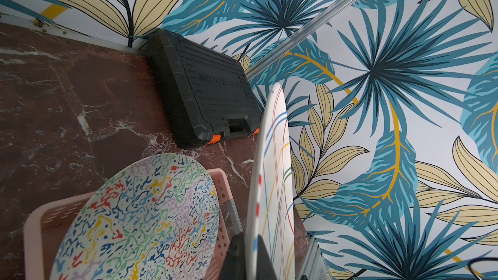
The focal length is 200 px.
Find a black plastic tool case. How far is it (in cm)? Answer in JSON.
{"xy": [203, 86], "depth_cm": 50.8}
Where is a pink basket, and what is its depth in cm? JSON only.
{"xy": [49, 221], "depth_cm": 20.8}
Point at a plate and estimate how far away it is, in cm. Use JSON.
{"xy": [135, 254], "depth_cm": 27.1}
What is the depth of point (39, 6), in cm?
33.0
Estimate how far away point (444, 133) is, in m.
0.62
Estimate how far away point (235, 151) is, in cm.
64.5
